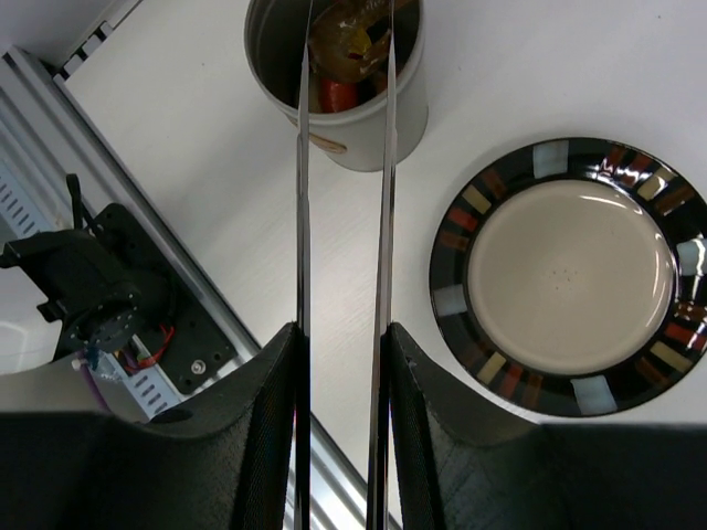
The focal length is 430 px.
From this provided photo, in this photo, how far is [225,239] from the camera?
41.9cm

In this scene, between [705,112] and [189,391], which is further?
[189,391]

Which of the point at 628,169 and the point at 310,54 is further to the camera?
the point at 628,169

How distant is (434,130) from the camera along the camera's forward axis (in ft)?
1.253

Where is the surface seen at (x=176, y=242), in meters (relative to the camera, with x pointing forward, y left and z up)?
(0.430, 0.176, 0.026)

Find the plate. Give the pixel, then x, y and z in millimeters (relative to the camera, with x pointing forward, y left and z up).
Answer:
[464,299], at (363, -93, -26)

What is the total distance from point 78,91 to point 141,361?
288 millimetres

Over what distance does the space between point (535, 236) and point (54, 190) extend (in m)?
0.476

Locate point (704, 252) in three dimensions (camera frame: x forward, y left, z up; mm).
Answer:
(327, -268, 13)

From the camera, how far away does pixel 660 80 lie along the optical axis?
0.349 m

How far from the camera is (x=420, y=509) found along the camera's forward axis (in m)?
0.064

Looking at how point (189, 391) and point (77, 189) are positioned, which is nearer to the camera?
point (77, 189)

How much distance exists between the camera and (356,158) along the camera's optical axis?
1.119ft

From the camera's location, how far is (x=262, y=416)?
0.072 m

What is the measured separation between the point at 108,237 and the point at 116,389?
15.5cm

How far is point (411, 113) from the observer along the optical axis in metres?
0.306

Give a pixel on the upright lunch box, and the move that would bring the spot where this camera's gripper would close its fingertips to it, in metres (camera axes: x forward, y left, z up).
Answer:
(375, 128), offset (0.126, -0.017, 0.109)

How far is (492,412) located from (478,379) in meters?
0.297

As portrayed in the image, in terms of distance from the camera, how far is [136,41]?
0.432 metres
